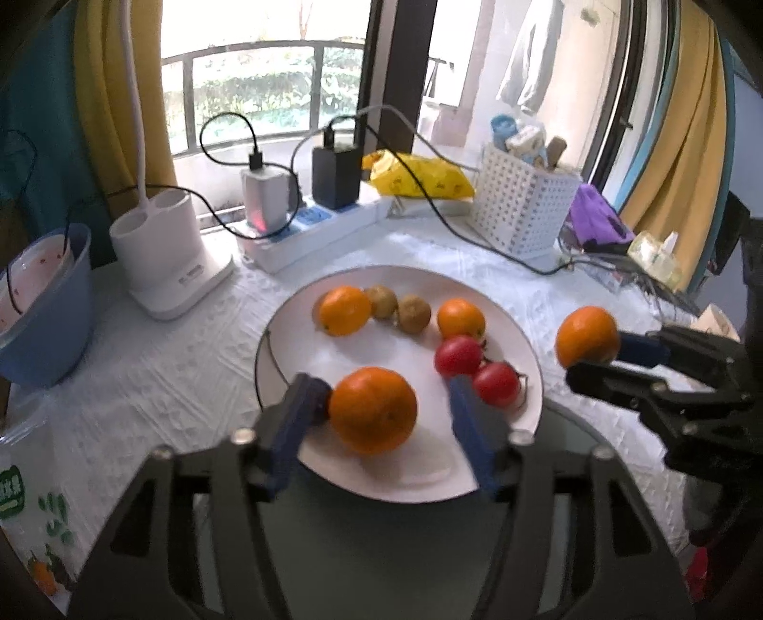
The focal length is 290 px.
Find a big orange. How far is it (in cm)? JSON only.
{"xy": [373, 410], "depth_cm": 12.2}
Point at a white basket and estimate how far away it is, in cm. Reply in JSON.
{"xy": [520, 205], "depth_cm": 27.3}
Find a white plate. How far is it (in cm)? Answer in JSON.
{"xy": [296, 334], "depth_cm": 18.7}
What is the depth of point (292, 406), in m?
0.094
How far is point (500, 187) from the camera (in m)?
0.289
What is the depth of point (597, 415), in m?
0.178
